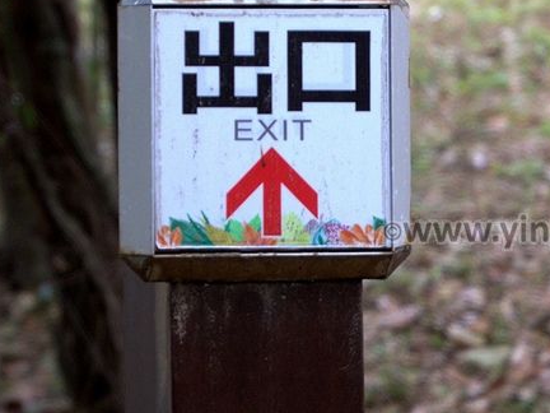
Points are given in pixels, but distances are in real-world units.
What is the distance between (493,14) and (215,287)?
20.8ft

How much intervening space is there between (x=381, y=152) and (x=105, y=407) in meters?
3.31

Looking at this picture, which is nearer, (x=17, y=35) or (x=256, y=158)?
(x=256, y=158)

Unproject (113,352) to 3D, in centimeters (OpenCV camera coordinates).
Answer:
(-49, 44, 470)

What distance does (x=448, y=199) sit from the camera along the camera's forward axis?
609 cm

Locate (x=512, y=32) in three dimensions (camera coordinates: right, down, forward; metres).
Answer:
(1.16, -0.85, 7.63)

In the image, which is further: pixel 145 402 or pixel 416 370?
pixel 416 370

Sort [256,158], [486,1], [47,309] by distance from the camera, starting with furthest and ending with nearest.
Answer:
[486,1] → [47,309] → [256,158]

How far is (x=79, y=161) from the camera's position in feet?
15.6

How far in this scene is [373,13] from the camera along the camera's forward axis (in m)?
1.73

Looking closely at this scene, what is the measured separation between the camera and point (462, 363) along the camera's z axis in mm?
5142

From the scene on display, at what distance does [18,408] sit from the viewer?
5.69 meters

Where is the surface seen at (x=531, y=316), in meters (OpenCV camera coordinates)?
(0.85, 0.36, 5.26)

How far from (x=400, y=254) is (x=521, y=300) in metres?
3.70

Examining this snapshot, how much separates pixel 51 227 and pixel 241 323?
3158mm

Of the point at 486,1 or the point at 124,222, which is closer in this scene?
the point at 124,222

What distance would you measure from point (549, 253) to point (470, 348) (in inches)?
25.1

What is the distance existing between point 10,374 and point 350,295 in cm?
437

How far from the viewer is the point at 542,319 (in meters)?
5.21

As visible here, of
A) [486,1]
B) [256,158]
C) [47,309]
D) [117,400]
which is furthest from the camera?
[486,1]

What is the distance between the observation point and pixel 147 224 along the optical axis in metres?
1.70

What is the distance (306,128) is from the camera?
5.64ft

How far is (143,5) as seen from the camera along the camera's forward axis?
65.9 inches
